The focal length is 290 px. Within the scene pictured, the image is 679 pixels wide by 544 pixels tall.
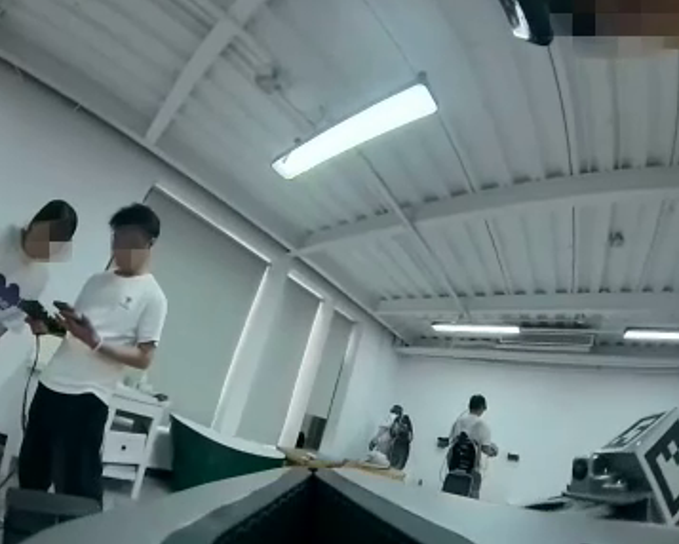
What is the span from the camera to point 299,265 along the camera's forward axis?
12.805ft

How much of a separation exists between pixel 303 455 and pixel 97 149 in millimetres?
3842

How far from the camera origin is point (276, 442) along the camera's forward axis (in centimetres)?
327.2

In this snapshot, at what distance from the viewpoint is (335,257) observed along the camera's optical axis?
3.880 metres

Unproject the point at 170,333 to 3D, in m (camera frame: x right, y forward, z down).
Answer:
(-1.696, 2.517, 0.578)

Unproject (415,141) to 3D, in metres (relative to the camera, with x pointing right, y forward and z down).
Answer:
(0.560, 2.056, -0.964)

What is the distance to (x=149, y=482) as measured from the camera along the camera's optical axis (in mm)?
1760

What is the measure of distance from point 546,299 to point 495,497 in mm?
3077

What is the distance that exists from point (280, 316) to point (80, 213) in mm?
2499

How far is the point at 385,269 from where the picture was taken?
383.8 centimetres

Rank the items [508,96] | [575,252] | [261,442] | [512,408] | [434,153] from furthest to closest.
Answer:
[512,408], [261,442], [575,252], [434,153], [508,96]

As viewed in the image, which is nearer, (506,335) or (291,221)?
(291,221)

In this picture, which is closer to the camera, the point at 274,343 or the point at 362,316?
the point at 274,343

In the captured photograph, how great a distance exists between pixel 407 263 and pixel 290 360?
6.511 feet

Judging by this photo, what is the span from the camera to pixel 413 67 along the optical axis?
5.151ft

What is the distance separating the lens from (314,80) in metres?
1.800

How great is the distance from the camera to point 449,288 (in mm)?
3327

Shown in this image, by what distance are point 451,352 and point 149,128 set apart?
17.096 ft

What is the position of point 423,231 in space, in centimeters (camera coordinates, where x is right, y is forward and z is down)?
(85.6, 293.3, -43.0)

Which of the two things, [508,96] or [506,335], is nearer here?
[508,96]

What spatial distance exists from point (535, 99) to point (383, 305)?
3539 millimetres

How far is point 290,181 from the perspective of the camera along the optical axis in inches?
109.78

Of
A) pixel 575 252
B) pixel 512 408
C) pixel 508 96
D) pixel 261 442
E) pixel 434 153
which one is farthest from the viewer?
pixel 512 408
